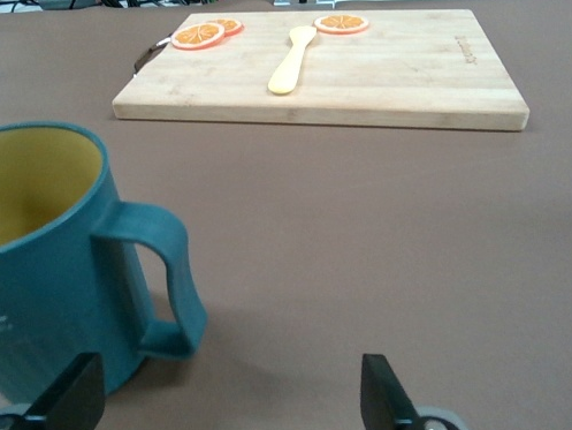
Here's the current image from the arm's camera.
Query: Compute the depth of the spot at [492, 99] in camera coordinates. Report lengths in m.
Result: 0.346
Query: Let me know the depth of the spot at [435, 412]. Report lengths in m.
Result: 0.181
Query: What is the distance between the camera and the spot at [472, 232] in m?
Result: 0.262
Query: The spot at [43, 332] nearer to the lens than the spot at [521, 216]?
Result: Yep
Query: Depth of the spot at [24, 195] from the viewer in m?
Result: 0.193
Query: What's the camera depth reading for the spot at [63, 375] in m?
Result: 0.129
